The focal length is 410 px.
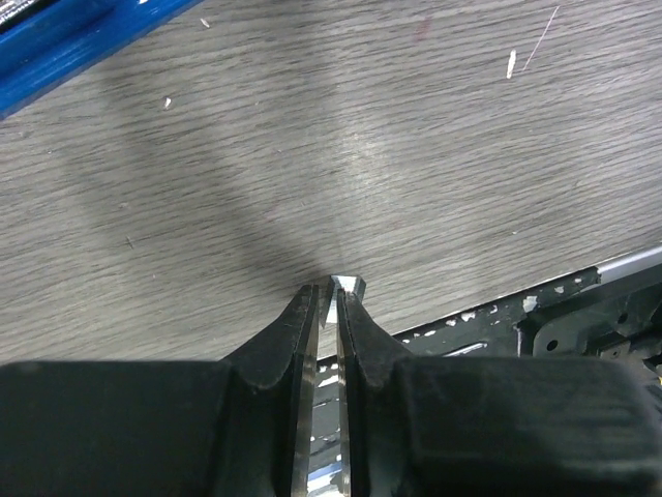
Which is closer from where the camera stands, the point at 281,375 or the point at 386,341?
the point at 281,375

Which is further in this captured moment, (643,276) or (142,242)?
(643,276)

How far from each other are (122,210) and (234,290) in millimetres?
44

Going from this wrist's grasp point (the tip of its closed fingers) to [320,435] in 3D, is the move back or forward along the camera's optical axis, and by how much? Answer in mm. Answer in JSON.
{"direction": "forward", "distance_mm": 35}

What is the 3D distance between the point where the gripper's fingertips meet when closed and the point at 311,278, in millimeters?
8

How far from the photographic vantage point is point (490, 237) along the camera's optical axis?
0.164 m

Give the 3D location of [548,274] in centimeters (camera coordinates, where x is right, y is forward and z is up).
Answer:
(9.8, 18.2, -1.1)

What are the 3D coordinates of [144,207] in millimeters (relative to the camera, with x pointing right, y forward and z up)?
(-57, 123, 13)

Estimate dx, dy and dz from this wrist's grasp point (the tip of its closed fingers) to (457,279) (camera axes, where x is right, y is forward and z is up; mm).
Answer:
(55, 19, 5)

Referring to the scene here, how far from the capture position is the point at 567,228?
17.4cm

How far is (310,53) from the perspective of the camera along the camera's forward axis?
0.388ft

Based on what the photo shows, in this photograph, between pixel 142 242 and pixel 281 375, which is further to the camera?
pixel 142 242

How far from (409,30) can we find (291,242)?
7.7 centimetres

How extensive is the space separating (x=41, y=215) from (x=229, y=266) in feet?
0.184

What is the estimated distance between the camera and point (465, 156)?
0.146 meters

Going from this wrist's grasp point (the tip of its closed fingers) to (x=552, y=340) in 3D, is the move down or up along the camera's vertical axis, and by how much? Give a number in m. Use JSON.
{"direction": "down", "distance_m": 0.026}

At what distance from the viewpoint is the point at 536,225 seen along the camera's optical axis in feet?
0.553

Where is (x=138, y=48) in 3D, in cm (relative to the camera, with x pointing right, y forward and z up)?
(-5.1, 10.6, 5.3)

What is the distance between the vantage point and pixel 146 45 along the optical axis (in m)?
0.106

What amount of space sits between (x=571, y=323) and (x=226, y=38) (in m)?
0.186

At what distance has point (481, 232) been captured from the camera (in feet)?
0.532

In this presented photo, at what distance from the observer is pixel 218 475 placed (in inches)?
1.44

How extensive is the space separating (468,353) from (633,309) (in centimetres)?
8.7

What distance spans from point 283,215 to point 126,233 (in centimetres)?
4.9

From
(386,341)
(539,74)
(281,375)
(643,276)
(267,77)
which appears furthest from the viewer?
(643,276)

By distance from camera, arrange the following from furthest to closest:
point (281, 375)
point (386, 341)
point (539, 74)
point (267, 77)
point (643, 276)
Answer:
1. point (643, 276)
2. point (539, 74)
3. point (267, 77)
4. point (386, 341)
5. point (281, 375)

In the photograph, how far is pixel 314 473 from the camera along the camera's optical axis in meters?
0.191
